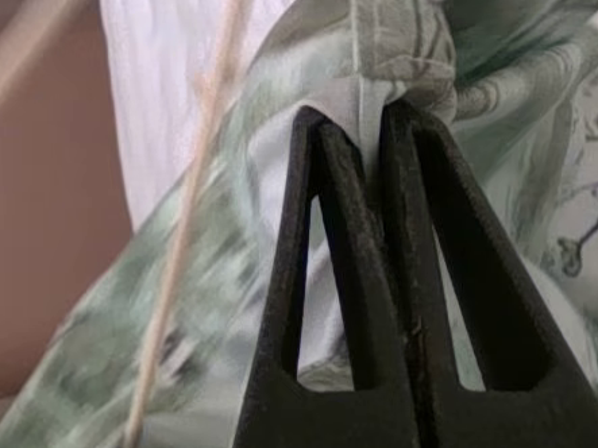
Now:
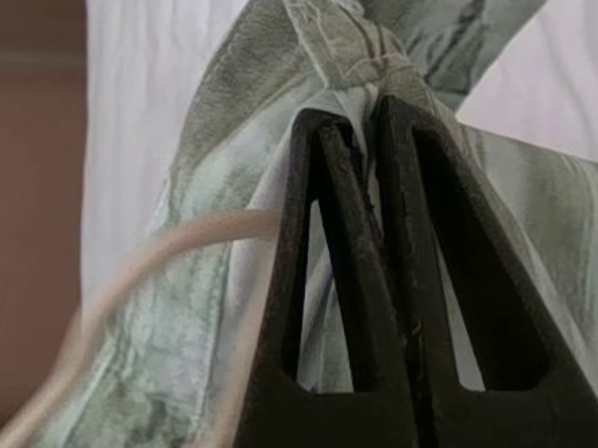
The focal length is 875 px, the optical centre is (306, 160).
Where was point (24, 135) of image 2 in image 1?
[69, 78]
